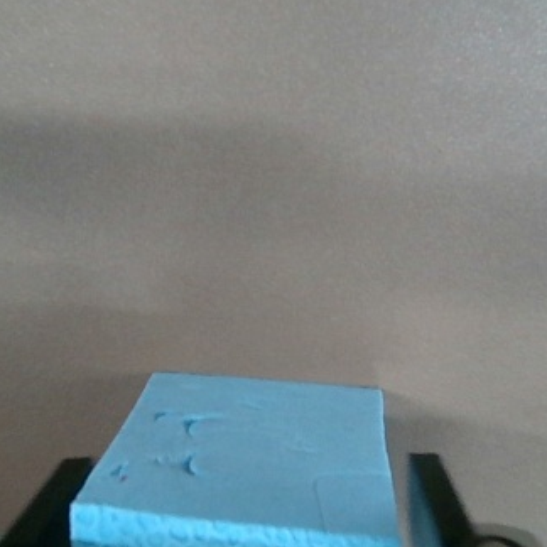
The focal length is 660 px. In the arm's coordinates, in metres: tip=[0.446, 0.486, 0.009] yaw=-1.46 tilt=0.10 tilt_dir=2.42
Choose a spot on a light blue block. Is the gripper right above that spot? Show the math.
Light blue block: pixel (232, 505)
Where the gripper would land: (251, 476)
Gap right in the picture ≈ 0.003 m
Gap up in the picture ≈ 0.022 m (measured parallel to the ground, though from here the point appears below the landing spot)
Picture right, in the arm's axes = (cos(yaw), sin(yaw)) = (cos(-1.46), sin(-1.46)) = (0.111, -0.994)
Picture up, in the arm's axes = (-sin(yaw), cos(yaw)) = (0.994, 0.111)
Move = gap right * picture right + gap up * picture up = 0.003 * (0.111, -0.994) + 0.022 * (0.994, 0.111) = (0.022, -0.001) m
New position = tip + move = (0.446, 0.486) + (0.022, -0.001) = (0.468, 0.485) m
Distance to move = sqrt(0.022^2 + (-0.001)^2) = 0.022 m
Lined up (within 0.02 m)? 0.022 >= 0.02, so no
